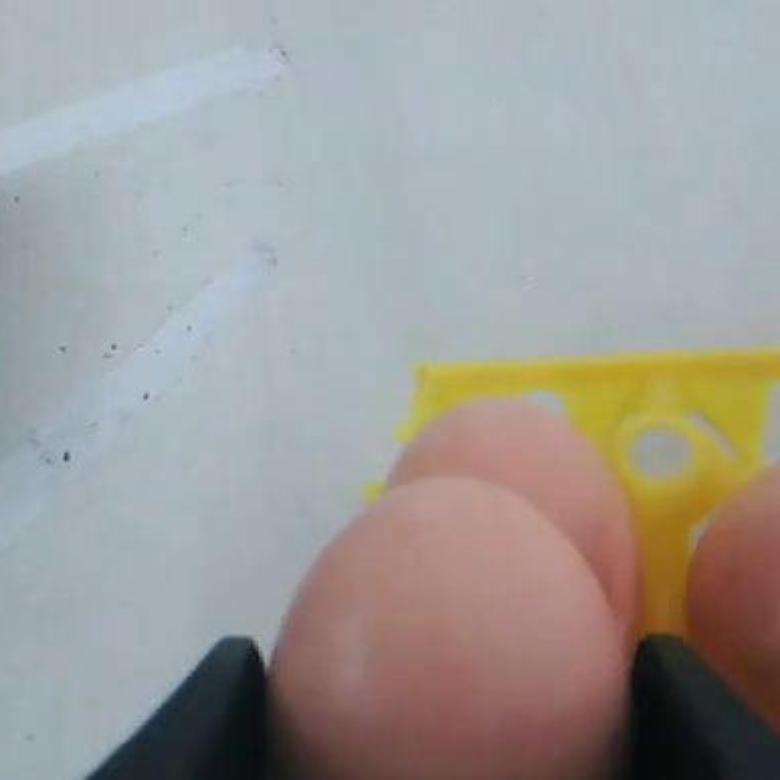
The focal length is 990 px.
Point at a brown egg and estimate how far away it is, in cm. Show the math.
Position in the image: (449, 692)
Opposite edges: (270, 714), (623, 734)
Size in pixels = √((623 − 270)² + (734 − 714)²) = 354 px
Real size ≈ 3.7 cm
Distance from the camera = focal length × real size / size in pixels = 990 × 3.7 / 354 = 10.3 cm
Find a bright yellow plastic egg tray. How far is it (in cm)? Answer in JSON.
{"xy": [776, 409], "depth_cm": 20.9}
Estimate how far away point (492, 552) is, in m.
0.11
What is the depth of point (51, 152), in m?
0.30
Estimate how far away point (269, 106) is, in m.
0.29
